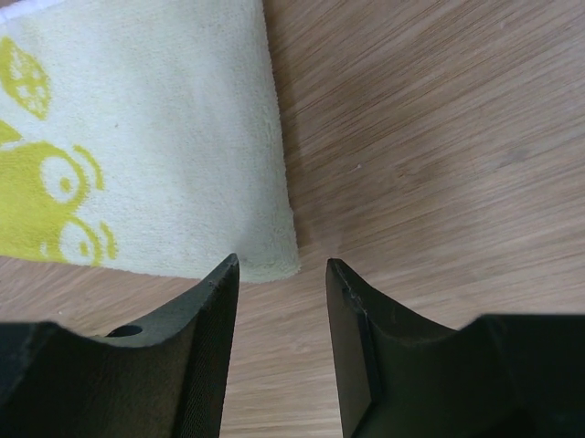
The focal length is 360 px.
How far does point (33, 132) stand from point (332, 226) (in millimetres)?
148

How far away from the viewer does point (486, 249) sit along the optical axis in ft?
0.437

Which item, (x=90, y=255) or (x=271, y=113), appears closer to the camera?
(x=271, y=113)

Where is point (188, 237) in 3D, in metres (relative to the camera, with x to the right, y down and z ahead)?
(-0.047, 0.008, 0.161)

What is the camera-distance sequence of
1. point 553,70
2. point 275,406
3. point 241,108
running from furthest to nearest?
point 275,406 → point 241,108 → point 553,70

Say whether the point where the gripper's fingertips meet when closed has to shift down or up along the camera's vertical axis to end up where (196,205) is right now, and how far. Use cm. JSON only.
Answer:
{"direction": "up", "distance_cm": 2.5}

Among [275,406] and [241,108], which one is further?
[275,406]

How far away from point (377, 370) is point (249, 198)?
0.304 feet

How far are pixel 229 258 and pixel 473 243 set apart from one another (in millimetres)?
93

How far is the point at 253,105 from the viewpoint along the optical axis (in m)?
0.128

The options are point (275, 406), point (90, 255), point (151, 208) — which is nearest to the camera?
point (151, 208)

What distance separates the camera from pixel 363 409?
77 mm

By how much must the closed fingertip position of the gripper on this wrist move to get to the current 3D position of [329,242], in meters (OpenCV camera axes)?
(0.019, -0.009, 0.007)

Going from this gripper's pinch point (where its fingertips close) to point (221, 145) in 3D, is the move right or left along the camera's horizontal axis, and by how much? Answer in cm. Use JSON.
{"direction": "left", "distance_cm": 2.4}

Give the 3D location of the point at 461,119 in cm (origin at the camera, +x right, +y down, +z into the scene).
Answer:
(5.5, -3.3, 11.6)

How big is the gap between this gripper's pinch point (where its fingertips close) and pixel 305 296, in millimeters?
34

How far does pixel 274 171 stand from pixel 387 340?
90 millimetres

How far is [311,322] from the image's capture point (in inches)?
7.23

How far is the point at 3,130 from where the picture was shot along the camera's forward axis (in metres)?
0.175

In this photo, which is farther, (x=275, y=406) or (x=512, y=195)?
(x=275, y=406)

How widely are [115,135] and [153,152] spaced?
20 millimetres

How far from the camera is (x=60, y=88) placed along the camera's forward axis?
15.2 cm

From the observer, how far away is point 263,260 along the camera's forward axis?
15.7cm

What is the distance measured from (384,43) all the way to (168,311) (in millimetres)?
102

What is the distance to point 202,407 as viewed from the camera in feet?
0.261

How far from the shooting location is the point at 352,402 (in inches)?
3.51

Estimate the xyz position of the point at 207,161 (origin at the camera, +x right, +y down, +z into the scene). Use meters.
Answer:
(-0.034, -0.024, 0.143)
